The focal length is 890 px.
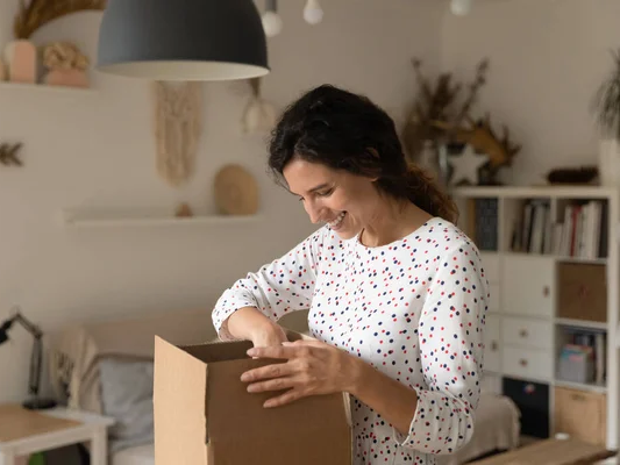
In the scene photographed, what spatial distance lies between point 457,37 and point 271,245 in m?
1.73

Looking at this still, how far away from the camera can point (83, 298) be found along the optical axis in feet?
11.6

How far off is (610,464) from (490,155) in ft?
5.41

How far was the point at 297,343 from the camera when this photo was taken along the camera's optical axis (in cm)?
127

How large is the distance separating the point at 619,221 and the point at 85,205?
2.36 meters

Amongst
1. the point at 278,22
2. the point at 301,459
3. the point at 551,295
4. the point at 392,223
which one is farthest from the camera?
the point at 551,295

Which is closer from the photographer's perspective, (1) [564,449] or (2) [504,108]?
(1) [564,449]

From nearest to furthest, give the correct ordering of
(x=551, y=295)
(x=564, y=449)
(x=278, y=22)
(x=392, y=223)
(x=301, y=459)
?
(x=301, y=459) → (x=392, y=223) → (x=278, y=22) → (x=564, y=449) → (x=551, y=295)

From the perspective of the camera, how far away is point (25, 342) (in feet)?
11.1

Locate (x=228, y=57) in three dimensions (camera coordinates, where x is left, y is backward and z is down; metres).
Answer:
(0.14, -1.57, -0.31)

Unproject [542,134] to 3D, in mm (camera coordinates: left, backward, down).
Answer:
(-1233, -4691, -521)

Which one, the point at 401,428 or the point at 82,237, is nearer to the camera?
the point at 401,428

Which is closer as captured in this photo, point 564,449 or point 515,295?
point 564,449

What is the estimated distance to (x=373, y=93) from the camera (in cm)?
470

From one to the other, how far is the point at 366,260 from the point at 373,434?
28 cm

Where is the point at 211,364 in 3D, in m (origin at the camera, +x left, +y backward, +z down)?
(0.13, -1.15, 0.17)

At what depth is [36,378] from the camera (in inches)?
130

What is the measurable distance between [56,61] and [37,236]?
0.66 meters

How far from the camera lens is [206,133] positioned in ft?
12.9

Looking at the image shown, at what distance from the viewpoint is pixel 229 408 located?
1.17 meters

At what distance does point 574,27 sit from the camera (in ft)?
14.9

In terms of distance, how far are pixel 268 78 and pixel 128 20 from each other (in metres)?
2.64

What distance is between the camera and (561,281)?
14.2 feet
